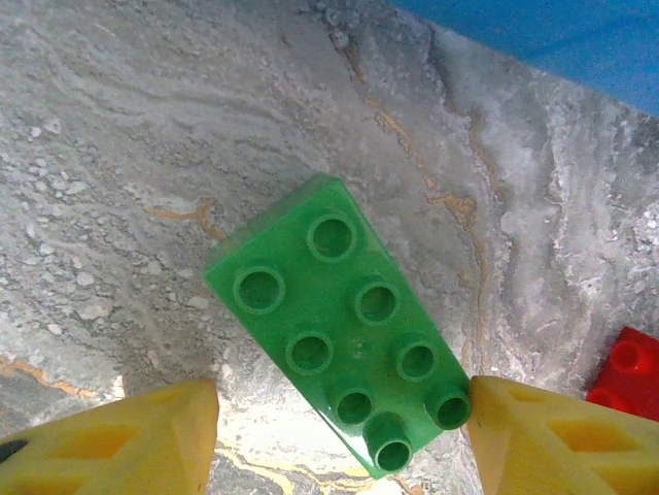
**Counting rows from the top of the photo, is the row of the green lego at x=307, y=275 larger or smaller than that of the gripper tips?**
smaller

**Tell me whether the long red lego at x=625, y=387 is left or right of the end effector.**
right

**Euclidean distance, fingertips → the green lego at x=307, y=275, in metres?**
0.034 metres

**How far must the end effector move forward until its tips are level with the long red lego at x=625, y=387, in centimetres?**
1.8 centimetres

